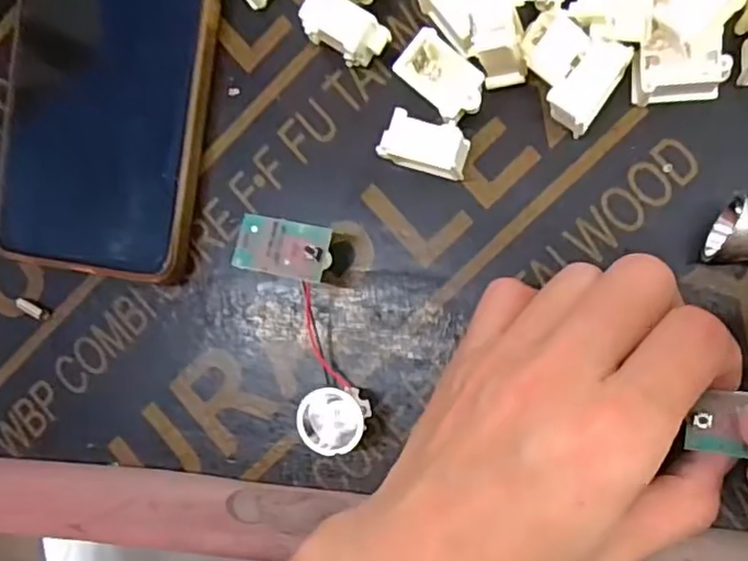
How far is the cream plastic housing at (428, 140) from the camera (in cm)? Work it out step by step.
Opposite edges: (382, 133), (467, 157)
Physical span ≈ 3.0 cm
Apparent span = √((467 − 382)² + (157 − 133)²) = 88 px
Focal length ≈ 630 px
Distance from the camera = focal length × physical span ÷ apparent span = 630 × 3.0 ÷ 88 = 21.5 cm
